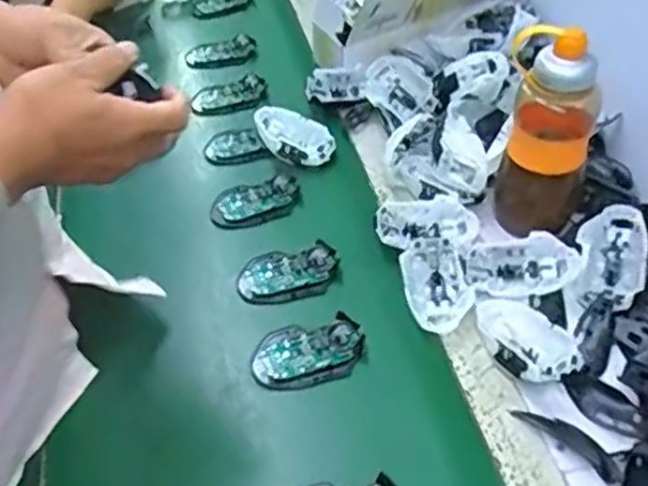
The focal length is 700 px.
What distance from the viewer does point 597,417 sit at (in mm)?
663

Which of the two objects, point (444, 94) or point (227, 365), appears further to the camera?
point (444, 94)

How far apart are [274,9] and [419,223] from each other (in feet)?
2.054

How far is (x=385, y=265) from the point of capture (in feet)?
2.621

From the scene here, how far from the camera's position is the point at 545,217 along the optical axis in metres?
0.810

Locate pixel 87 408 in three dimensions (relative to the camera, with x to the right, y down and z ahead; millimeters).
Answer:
(-238, 167, 690)

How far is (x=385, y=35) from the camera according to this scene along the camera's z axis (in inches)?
39.85

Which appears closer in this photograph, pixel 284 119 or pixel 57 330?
pixel 57 330

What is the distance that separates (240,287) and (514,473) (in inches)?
13.46

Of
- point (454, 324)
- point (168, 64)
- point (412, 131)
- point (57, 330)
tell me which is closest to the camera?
point (57, 330)

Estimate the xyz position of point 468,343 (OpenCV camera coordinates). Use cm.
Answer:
(14.6, 10.3, 72.1)

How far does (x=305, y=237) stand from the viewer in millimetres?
838

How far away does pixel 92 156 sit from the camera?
0.486 meters

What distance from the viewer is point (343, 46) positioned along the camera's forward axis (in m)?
1.005

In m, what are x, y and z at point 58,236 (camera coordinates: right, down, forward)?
(-0.284, -0.006, 0.728)

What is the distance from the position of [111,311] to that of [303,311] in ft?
0.675

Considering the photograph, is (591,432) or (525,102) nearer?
(591,432)

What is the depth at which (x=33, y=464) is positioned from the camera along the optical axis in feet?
2.103

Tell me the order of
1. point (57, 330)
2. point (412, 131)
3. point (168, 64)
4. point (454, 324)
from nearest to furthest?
point (57, 330)
point (454, 324)
point (412, 131)
point (168, 64)

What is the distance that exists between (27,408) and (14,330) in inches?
4.16

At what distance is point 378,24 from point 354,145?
0.177 meters

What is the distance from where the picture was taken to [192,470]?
65.0 centimetres

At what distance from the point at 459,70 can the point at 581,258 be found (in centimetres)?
30.5
